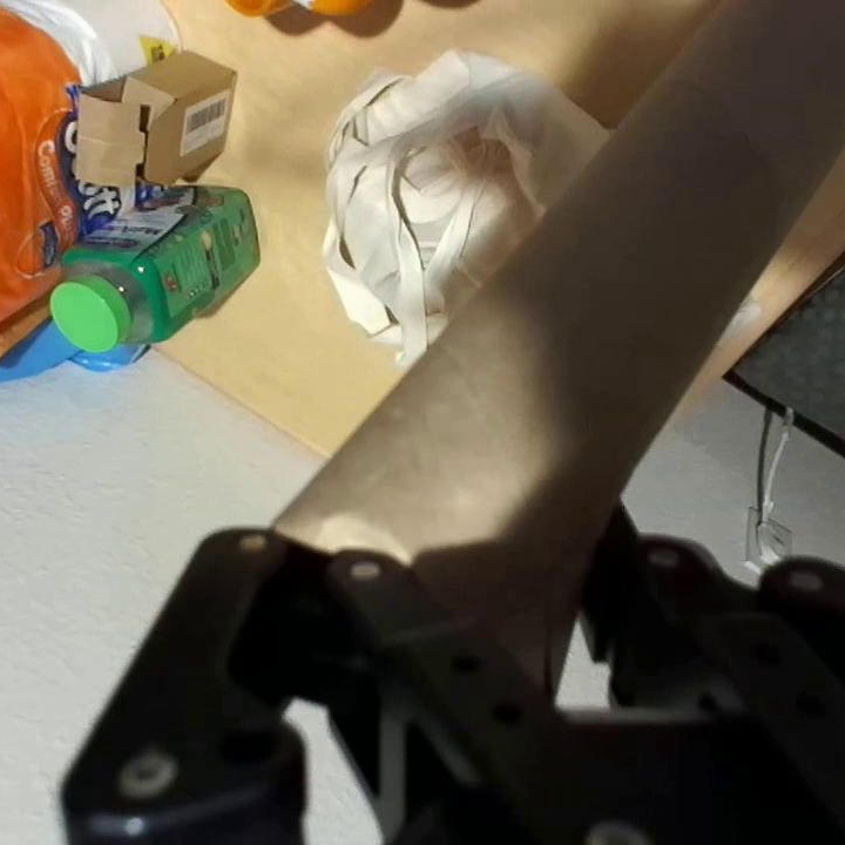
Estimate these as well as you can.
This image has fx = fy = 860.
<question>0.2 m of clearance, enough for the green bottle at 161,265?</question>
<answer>yes</answer>
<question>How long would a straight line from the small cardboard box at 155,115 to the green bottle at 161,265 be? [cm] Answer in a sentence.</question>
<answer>The vector from the small cardboard box at 155,115 to the green bottle at 161,265 has a length of 11.1 cm.</answer>
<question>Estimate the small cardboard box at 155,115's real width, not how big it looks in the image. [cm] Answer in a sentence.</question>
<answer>Width-wise, the small cardboard box at 155,115 comes in at 9.2 cm.</answer>
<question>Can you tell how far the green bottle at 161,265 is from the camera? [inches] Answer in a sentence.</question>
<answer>The range from the camera to the green bottle at 161,265 is 25.8 in.</answer>
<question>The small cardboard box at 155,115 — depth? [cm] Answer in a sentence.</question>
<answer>The distance from the camera to the small cardboard box at 155,115 is 64.4 cm.</answer>
